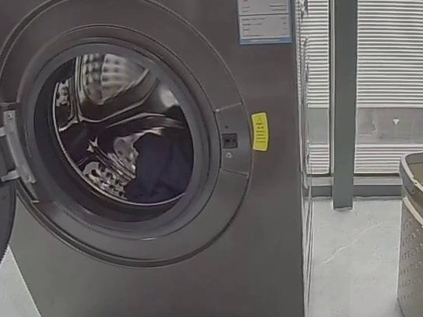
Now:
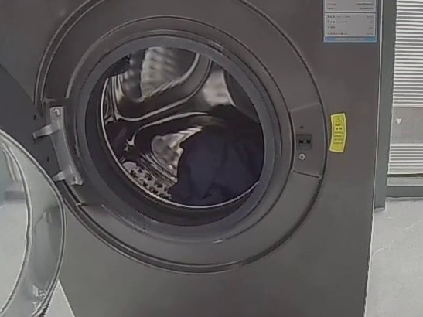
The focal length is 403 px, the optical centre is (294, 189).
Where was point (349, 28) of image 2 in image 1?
[264, 30]
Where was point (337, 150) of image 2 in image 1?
[260, 148]
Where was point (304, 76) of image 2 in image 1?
[225, 77]
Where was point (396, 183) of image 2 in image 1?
[364, 182]
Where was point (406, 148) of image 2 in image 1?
[375, 148]
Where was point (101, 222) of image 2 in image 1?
[55, 219]
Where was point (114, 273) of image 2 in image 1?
[69, 267]
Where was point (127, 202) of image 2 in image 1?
[77, 200]
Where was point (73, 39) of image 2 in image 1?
[19, 48]
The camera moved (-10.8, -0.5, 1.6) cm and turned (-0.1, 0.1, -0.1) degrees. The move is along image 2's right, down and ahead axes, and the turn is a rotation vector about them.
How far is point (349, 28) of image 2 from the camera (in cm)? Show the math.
In image 1: (264, 30)
Lens distortion: too large to triangulate
Estimated depth ≈ 48.3 cm
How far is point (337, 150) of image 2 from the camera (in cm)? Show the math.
In image 1: (260, 148)
Lens distortion: small
Without the rotation = (260, 148) rotated by (0.1, -0.1, 0.1) degrees = (259, 147)
Shift in x = 259 - 337 = -78 px
Pixels from centre = 259 - 294 = -35 px
Depth = (focal length · move right - pixels from centre · move ahead) / shift = (403 · (-10.8) - (-35) · 1.6) / (-78) = (-4352.4 - (-56)) / (-78) = -4296.4 / (-78) = 55.1 cm
